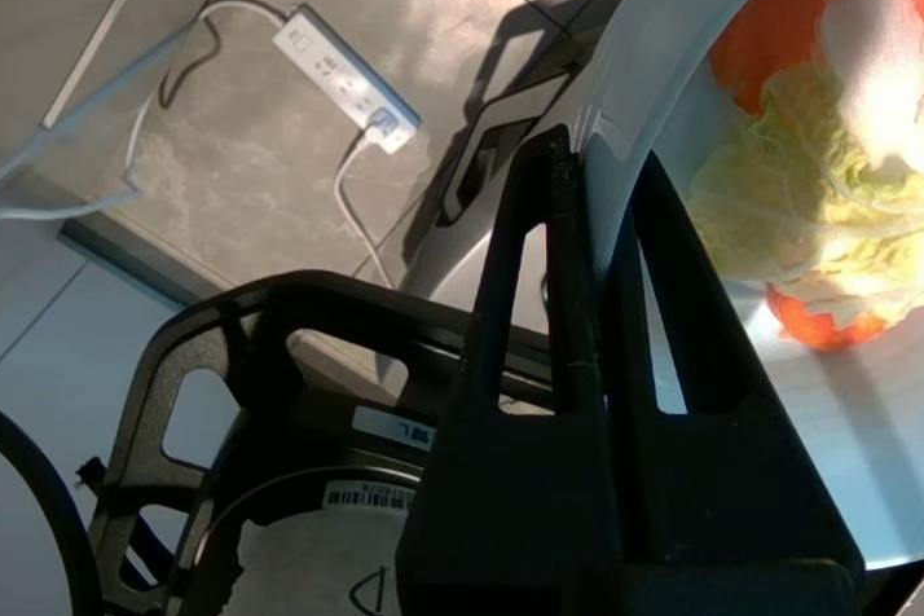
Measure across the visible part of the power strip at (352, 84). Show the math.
Actual span ≈ 21.1 cm
Endpoints: (286, 20), (409, 139)
Span in the image = √((409 - 286)² + (139 - 20)²) = 171 px
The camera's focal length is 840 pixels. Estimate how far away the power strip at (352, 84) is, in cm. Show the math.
Distance from the camera = focal length · actual span / span in the image = 840 · 21.1 / 171 = 103.6 cm
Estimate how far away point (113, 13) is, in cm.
62.3
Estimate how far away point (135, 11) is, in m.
0.685
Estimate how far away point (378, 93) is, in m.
1.060
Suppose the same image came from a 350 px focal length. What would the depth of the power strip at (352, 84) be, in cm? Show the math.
Distance from the camera = focal length · actual span / span in the image = 350 · 21.1 / 171 = 43.2 cm
